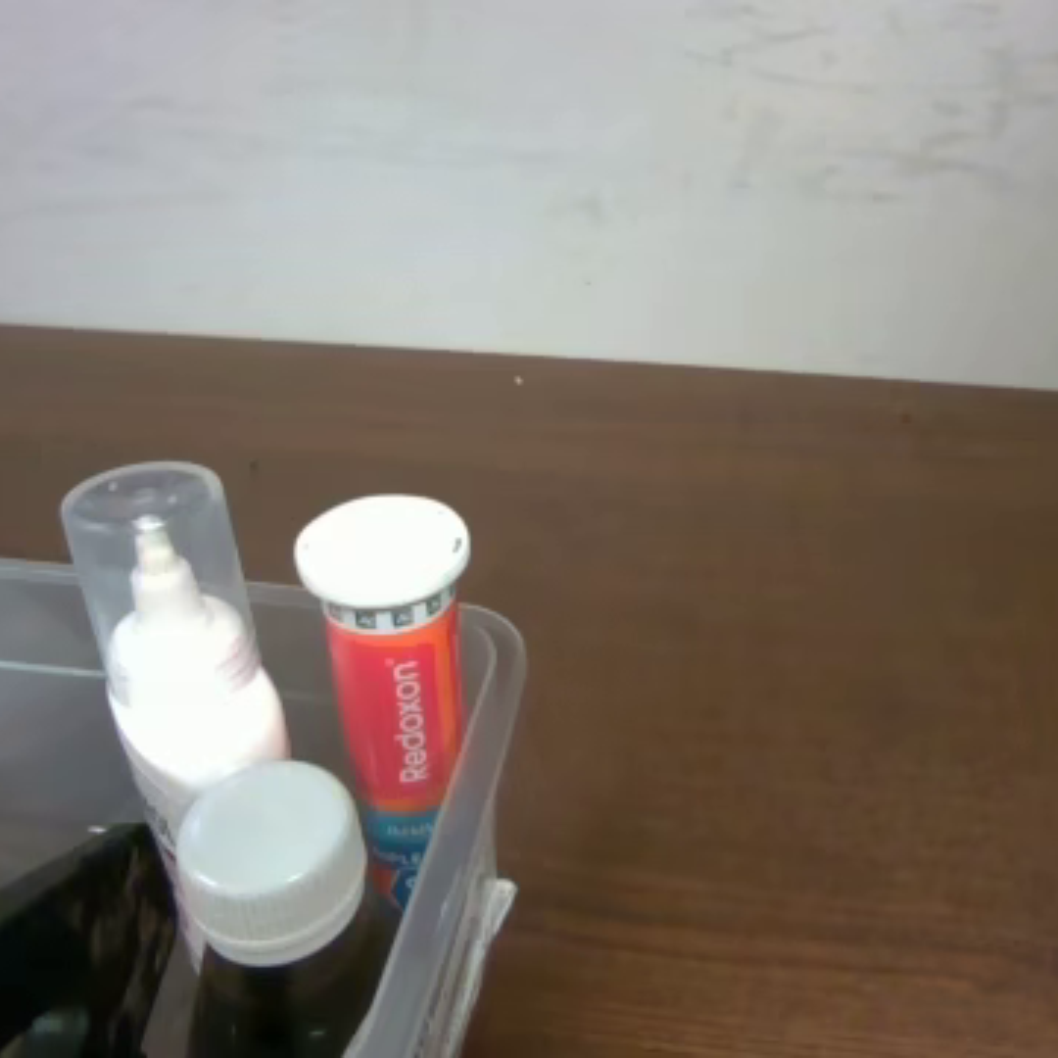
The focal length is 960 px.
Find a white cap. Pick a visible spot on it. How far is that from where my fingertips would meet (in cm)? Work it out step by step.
Where the fingertips would meet: at (627, 875), depth ≈ 9.5 cm
White cap: at (268, 847), depth ≈ 15.9 cm
Forward = object depth - fingertip depth = 15.9 - 9.5 = 6.4 cm
Right of the fingertips ≈ -6.0 cm
Down from the fingertips ≈ 1.9 cm
Straight-line distance = √(forward² + right² + down²) = √(6.4² + (-6.0)² + 1.9²) = 9.0 cm
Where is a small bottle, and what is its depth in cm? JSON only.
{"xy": [280, 912], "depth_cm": 15.5}
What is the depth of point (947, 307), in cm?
59.8
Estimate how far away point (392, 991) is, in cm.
15.7
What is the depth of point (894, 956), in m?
0.27
